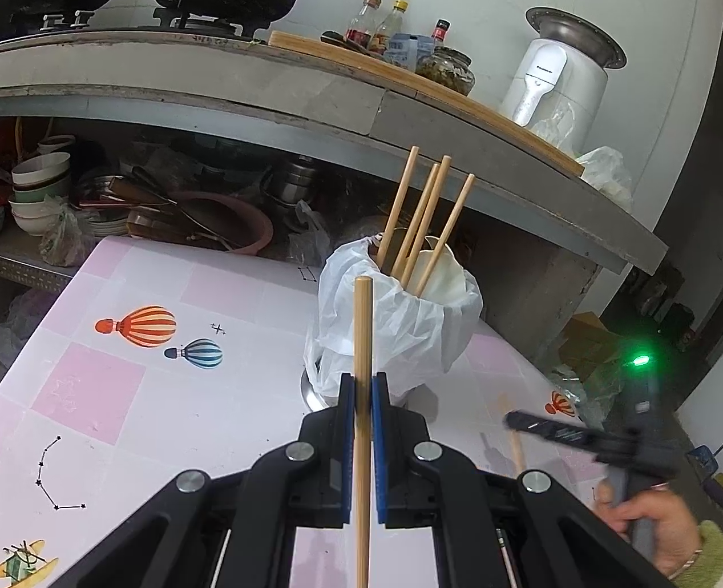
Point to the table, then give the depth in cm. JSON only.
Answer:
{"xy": [93, 392], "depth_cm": 24.3}

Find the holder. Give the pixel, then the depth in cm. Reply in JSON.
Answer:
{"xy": [419, 323], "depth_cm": 24.4}

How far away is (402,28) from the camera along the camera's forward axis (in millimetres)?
697

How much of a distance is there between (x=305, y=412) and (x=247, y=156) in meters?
0.638

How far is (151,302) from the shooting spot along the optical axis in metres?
0.356

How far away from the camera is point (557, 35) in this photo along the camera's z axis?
1.809 ft

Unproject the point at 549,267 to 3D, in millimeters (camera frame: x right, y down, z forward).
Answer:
(321, -46, 539)

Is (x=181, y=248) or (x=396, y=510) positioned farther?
(x=181, y=248)

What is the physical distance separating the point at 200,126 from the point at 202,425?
1.085 ft

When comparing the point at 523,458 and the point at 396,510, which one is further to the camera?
the point at 523,458

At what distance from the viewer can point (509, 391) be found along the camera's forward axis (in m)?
0.458

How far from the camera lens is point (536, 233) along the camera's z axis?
0.490 metres

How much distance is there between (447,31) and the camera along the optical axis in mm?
703

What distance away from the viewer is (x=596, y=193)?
406 millimetres

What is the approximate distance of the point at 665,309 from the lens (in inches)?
124.22

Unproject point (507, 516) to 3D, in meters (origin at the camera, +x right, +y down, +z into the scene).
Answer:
(0.032, 0.048, 0.060)

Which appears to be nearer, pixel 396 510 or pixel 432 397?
pixel 396 510

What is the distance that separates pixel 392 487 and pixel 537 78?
80.1 centimetres

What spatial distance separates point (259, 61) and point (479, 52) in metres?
0.748
